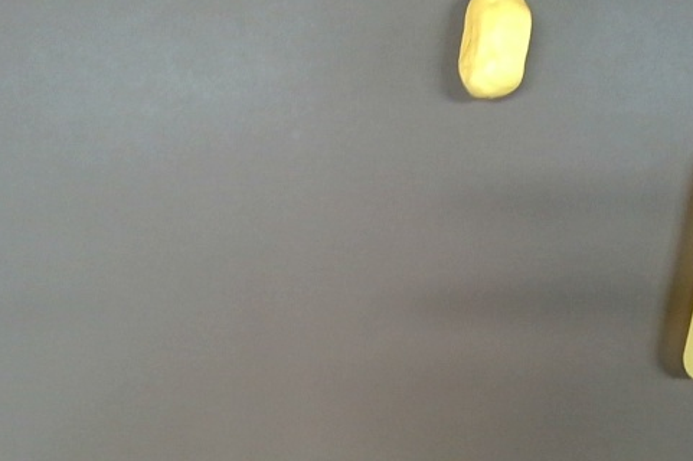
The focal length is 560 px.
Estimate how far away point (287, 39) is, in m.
0.531
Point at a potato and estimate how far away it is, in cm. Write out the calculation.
Location: (496, 26)
Endpoints: (463, 37), (527, 47)
Size in pixels = √((527 - 463)² + (47 - 37)²) = 65 px
Real size ≈ 5.8 cm
Distance from the camera = focal length · real size / size in pixels = 560 · 5.8 / 65 = 50.0 cm
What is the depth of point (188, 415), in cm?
65.8
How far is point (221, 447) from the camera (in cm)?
67.0
